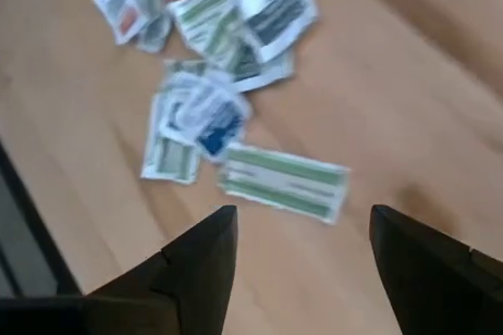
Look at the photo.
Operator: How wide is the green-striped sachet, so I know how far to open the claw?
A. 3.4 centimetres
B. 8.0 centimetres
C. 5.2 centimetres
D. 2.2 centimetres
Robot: A. 3.4 centimetres
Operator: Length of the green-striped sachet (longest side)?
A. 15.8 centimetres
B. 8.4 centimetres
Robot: B. 8.4 centimetres
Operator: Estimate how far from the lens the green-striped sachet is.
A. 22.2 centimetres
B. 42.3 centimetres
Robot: A. 22.2 centimetres
